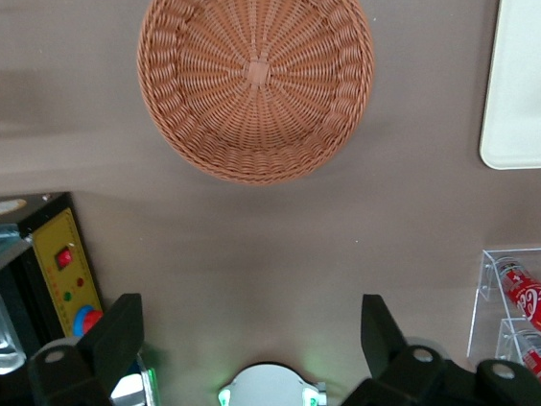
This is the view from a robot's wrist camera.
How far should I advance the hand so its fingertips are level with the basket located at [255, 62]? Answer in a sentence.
Measured along the approach axis, the fingertips are short of the basket located at [255, 62] by 36.5 cm.

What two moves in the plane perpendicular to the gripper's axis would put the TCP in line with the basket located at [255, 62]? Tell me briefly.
It's 2.2 cm to the left and 15.2 cm up.

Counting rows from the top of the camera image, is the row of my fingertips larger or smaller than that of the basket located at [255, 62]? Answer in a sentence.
The row number is larger for the fingertips.

